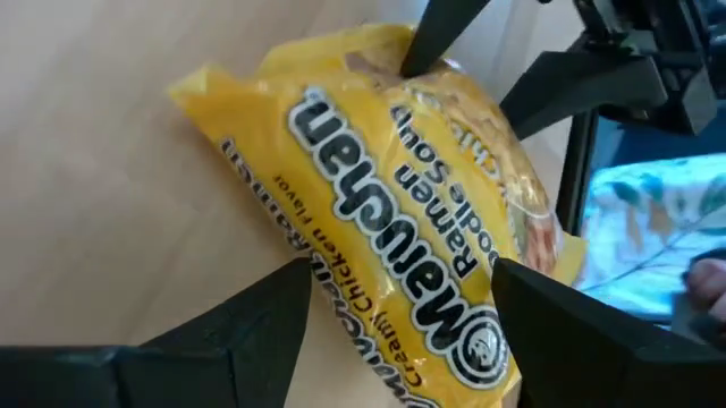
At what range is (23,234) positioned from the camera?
0.082 metres

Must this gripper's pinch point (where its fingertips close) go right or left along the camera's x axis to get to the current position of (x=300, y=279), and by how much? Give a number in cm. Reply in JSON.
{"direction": "left", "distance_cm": 2.7}

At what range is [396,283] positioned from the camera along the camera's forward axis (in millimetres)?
105

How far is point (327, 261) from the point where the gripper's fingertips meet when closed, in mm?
22

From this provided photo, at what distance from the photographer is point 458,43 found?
0.188 meters

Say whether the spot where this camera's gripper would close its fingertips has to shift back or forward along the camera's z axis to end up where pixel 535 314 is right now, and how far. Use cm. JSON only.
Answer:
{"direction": "back", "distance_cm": 2.7}

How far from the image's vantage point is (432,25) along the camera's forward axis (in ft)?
0.465

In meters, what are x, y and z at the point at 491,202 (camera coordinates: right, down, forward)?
(0.041, -0.002, 0.121)

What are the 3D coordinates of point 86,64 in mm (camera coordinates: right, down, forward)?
(-71, -36, 92)

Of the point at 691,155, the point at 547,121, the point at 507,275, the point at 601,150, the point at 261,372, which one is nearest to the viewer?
the point at 261,372

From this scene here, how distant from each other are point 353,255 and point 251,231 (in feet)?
0.113

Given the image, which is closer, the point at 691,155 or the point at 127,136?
the point at 127,136

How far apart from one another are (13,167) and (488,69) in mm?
203

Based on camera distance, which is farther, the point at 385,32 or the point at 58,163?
the point at 385,32

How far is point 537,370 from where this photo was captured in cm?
8.3

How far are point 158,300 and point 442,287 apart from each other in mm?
79

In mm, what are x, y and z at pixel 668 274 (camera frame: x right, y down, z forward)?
(1420, 315, 1705)

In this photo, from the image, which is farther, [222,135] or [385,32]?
[385,32]

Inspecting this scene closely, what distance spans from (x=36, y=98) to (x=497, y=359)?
0.140m

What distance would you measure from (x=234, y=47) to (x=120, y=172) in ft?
0.170

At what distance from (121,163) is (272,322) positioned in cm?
6.0

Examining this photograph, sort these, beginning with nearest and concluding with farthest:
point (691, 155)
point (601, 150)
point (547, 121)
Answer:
point (547, 121), point (691, 155), point (601, 150)

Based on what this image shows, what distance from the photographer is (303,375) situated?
0.400ft

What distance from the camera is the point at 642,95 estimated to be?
0.160 metres

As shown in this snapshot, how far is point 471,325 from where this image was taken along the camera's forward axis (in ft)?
0.356

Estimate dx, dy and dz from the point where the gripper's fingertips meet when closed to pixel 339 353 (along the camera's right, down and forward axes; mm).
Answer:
(-20, 33, 22)

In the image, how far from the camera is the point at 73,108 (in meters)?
0.089
